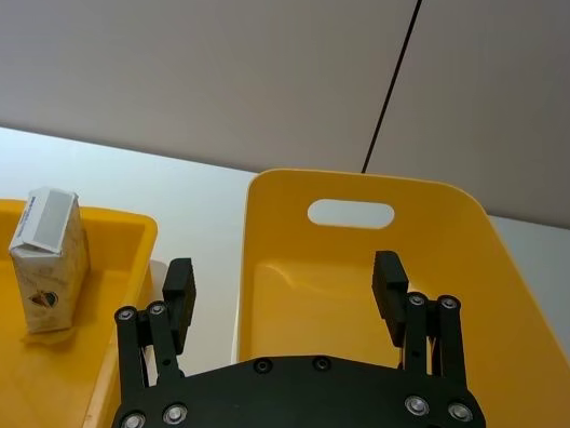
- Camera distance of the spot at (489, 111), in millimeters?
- 474 mm
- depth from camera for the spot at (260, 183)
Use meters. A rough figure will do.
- 0.36 m
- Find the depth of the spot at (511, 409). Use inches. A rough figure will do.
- 12 in
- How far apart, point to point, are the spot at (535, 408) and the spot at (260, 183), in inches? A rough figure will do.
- 10 in
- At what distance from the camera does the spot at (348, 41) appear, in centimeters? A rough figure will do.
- 43 cm
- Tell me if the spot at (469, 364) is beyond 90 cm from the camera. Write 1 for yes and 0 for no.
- 0
